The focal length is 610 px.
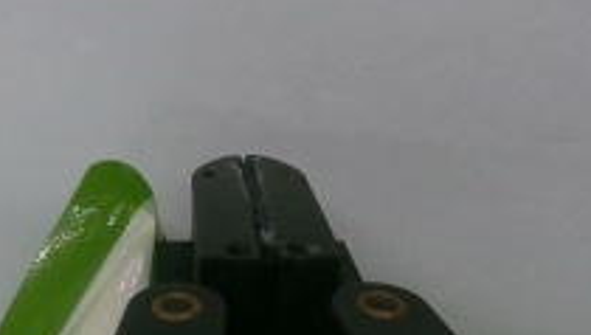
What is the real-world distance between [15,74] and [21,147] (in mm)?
16

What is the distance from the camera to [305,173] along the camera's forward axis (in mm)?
116

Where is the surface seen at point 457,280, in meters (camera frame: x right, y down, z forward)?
(0.027, 0.019, 0.109)

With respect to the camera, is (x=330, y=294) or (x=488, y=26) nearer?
(x=330, y=294)

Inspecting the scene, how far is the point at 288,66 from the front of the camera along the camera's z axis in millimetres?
122

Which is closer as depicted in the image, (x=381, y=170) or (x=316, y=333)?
(x=316, y=333)

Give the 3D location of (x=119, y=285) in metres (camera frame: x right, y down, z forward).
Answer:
(-0.026, 0.018, 0.089)

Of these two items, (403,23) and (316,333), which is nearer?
(316,333)

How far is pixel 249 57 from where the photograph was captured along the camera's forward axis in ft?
0.401

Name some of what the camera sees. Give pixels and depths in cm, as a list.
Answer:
- bag (83, 268): 8.9 cm

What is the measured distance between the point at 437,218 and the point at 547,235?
18 millimetres

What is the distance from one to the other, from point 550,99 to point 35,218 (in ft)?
0.327

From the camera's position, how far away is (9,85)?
4.85 inches

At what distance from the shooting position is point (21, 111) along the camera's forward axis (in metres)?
0.122

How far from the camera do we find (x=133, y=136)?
11.9 cm

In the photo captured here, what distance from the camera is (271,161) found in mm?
116

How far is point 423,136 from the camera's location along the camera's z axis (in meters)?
0.117

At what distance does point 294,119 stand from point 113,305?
0.050 metres
